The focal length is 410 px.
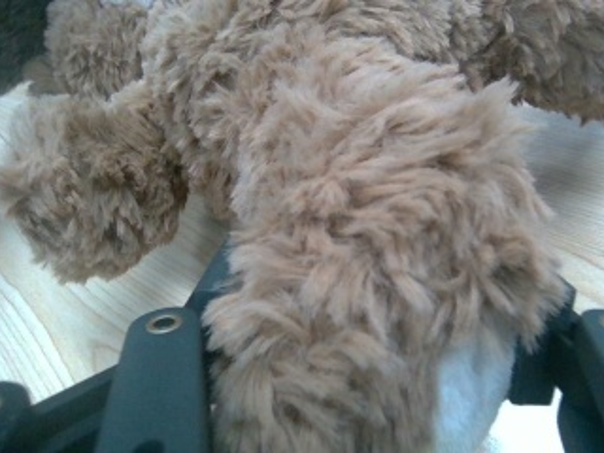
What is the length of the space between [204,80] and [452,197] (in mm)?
67

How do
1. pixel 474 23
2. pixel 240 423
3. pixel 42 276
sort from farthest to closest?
pixel 42 276 > pixel 474 23 > pixel 240 423

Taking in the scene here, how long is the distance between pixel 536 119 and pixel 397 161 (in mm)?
178

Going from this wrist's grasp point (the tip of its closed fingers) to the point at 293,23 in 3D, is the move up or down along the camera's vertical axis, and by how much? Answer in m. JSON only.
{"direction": "up", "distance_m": 0.052}

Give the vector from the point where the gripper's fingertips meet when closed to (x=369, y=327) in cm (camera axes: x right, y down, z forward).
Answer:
(-0.7, 0.8, -5.2)

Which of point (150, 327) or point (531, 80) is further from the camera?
point (531, 80)

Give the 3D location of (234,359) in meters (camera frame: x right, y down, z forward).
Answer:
(-0.010, 0.020, 0.063)

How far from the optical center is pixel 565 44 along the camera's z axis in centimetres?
11.9

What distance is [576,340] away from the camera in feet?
0.216

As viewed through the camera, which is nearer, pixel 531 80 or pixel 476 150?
pixel 476 150

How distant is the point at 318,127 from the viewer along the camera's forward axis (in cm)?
7.4

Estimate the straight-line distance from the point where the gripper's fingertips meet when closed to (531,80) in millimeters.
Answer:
82

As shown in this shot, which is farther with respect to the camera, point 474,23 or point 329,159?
point 474,23

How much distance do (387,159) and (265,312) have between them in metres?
0.032

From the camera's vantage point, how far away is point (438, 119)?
6.9 cm

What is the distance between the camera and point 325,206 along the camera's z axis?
0.218ft

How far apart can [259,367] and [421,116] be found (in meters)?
0.049

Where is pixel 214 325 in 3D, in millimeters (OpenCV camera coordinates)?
(-14, 16, 68)

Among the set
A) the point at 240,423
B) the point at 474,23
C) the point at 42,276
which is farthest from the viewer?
the point at 42,276

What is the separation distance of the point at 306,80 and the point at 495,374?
2.47 inches

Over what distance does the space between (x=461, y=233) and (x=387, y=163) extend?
1.6 centimetres

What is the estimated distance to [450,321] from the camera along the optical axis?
0.200ft

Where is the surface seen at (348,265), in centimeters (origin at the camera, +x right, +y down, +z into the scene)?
(0.7, 0.6, 6.3)

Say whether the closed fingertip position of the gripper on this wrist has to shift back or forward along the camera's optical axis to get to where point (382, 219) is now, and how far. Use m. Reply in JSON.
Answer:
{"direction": "back", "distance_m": 0.048}

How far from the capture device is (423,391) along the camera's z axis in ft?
0.197

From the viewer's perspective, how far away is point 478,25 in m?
0.110

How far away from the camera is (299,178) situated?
7.2cm
